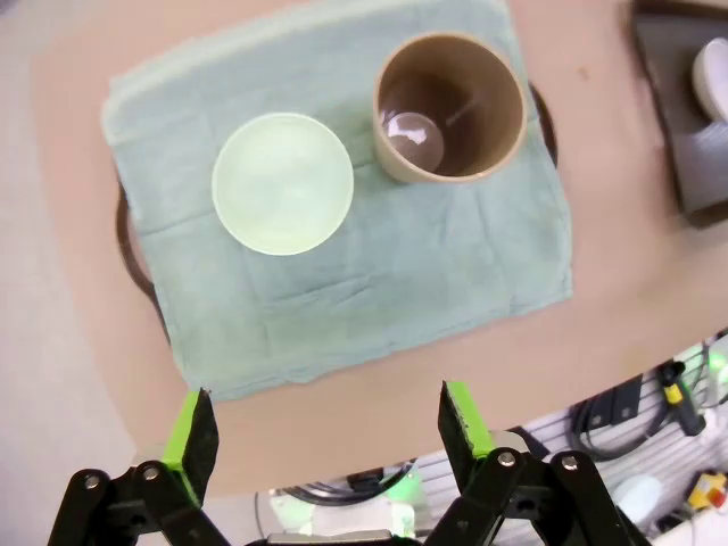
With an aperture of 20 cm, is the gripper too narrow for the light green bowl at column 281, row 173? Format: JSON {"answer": false}
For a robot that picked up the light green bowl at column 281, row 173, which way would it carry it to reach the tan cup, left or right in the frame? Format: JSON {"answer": "right"}
